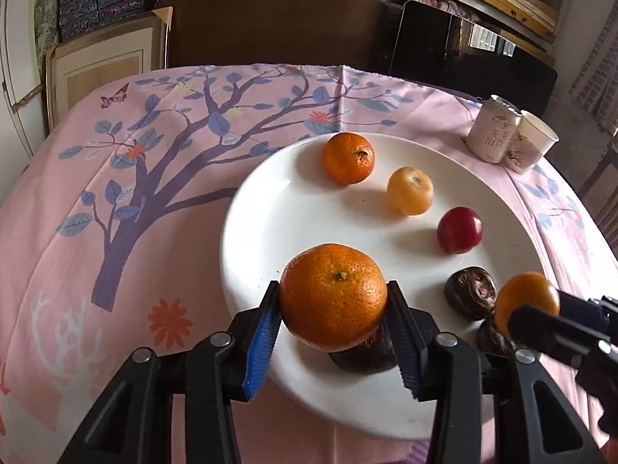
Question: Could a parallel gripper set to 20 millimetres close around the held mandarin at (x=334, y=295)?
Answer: Nope.

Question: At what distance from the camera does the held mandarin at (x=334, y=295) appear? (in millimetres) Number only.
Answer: 96

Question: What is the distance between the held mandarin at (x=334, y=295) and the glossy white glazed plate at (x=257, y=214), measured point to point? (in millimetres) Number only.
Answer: 106

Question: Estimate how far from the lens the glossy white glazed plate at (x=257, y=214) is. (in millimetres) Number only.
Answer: 183

